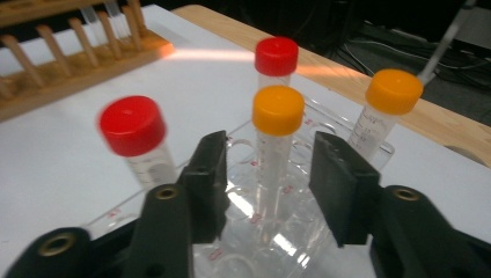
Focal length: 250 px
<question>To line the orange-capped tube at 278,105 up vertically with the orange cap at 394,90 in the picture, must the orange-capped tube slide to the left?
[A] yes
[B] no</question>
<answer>B</answer>
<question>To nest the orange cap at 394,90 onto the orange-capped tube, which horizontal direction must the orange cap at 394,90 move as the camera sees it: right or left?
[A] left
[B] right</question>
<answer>A</answer>
